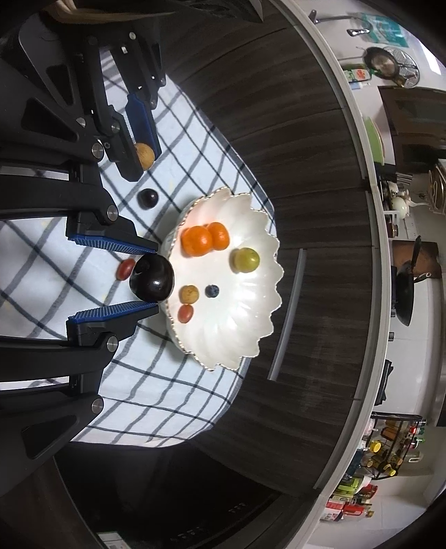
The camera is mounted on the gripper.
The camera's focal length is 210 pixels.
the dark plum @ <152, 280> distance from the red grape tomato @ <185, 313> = 19.8 cm
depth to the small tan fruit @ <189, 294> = 29.7 cm
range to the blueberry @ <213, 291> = 34.1 cm
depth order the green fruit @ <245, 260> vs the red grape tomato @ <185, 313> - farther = the green fruit
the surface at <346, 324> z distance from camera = 62.2 cm
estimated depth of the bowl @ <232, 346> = 35.2 cm
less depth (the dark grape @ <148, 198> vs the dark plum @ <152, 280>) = the dark plum
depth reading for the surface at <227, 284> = 39.0 cm
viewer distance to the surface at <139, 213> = 26.4 cm
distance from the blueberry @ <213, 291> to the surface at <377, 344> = 58.8 cm
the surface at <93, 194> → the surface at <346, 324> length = 79.2 cm
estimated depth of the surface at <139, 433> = 24.6 cm
